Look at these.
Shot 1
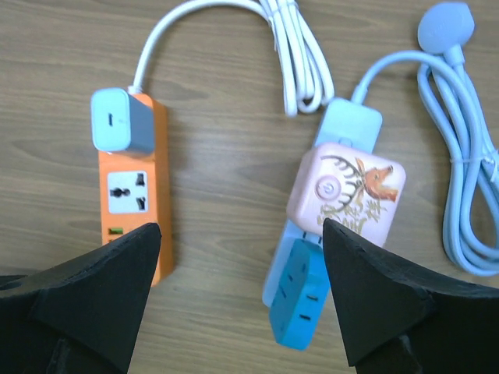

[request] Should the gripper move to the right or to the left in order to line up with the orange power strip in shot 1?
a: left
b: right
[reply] a
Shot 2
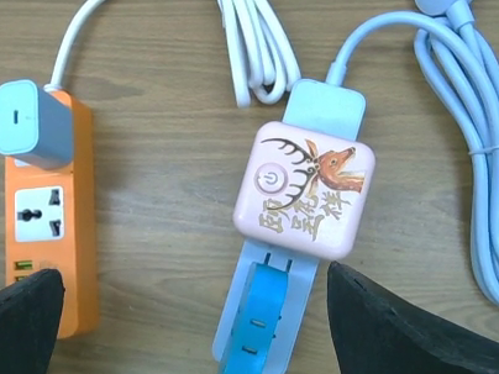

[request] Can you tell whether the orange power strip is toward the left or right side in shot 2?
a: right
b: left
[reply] b
